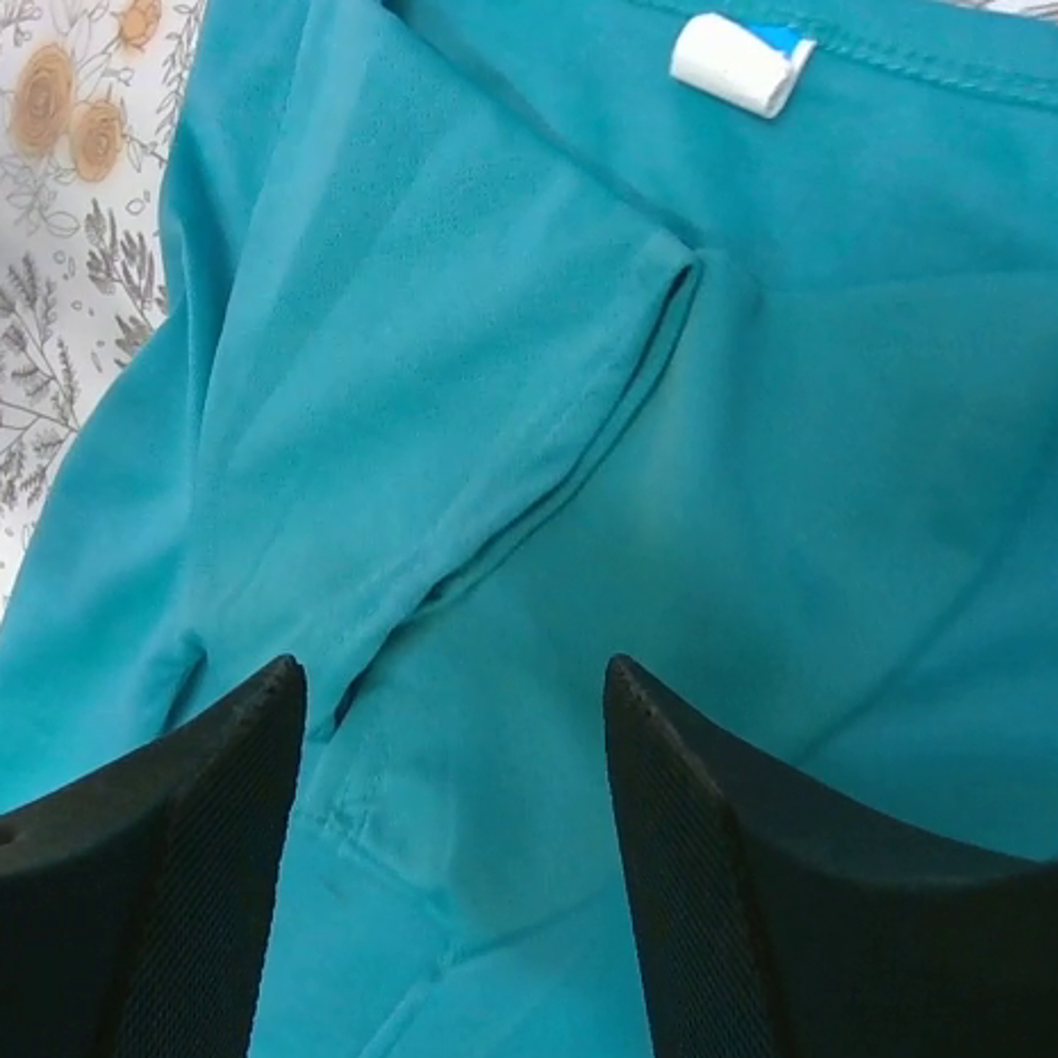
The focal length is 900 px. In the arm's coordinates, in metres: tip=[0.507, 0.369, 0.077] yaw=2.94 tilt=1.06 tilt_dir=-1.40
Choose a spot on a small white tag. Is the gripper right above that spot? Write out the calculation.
Small white tag: pixel (749, 67)
Where the gripper would land: (559, 662)
Gap right in the picture ≈ 0.042 m
Gap up in the picture ≈ 0.111 m
Picture right, in the arm's axes = (cos(yaw), sin(yaw)) = (cos(2.94), sin(2.94)) = (-0.980, 0.200)
Picture up, in the arm's axes = (-sin(yaw), cos(yaw)) = (-0.200, -0.980)
Move = gap right · picture right + gap up · picture up = 0.042 · (-0.980, 0.200) + 0.111 · (-0.200, -0.980) = (-0.063, -0.100) m
Target = tip + move = (0.507, 0.369) + (-0.063, -0.100) = (0.444, 0.269) m
Length of the move = √((-0.063)² + (-0.100)²) = 0.118 m
Lined up (within 0.02 m)? 0.118 ≥ 0.02, so no
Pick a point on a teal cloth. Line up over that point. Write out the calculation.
Teal cloth: pixel (558, 362)
Where the gripper would land: (559, 662)
Gap right in the picture ≈ 0.002 m
Gap up in the picture ≈ 0.061 m
Picture right, in the arm's axes = (cos(yaw), sin(yaw)) = (cos(2.94), sin(2.94)) = (-0.980, 0.200)
Picture up, in the arm's axes = (-sin(yaw), cos(yaw)) = (-0.200, -0.980)
Move = gap right · picture right + gap up · picture up = 0.002 · (-0.980, 0.200) + 0.061 · (-0.200, -0.980) = (-0.014, -0.059) m
Target = tip + move = (0.507, 0.369) + (-0.014, -0.059) = (0.493, 0.310) m
Length of the move = √((-0.014)² + (-0.059)²) = 0.061 m
Lined up to begin with (within 0.02 m)? 0.061 ≥ 0.02, so no
